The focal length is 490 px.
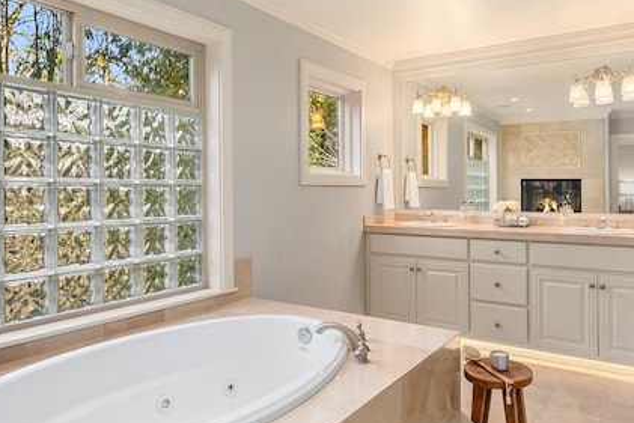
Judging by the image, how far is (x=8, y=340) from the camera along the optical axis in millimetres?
1971

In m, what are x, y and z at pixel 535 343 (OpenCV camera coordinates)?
(1.45, 0.88, 3.06)

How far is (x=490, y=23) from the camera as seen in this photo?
124 inches

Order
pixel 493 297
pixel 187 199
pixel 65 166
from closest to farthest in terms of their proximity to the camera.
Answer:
pixel 65 166, pixel 187 199, pixel 493 297

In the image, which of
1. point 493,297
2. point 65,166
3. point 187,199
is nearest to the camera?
point 65,166

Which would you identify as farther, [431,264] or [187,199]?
[431,264]

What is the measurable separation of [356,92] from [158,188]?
182 cm

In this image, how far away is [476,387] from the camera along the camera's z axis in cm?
197

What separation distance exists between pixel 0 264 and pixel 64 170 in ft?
1.50

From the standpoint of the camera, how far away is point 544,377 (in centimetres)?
291

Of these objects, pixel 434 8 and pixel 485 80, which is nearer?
pixel 434 8

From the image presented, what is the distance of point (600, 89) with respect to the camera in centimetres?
323

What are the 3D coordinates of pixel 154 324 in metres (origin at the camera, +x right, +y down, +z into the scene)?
(-0.77, 0.55, 2.43)

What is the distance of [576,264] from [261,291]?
197 cm

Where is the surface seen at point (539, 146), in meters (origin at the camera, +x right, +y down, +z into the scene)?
(1.70, -0.49, 3.57)

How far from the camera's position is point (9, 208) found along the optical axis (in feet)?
6.78

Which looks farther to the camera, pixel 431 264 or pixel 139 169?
pixel 431 264

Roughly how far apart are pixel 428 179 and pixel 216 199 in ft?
6.85

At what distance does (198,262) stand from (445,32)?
2.24 meters

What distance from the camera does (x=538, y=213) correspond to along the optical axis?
11.7 feet

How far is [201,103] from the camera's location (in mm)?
2771

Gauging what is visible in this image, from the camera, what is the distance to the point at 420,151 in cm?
421

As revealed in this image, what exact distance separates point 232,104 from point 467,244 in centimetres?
184
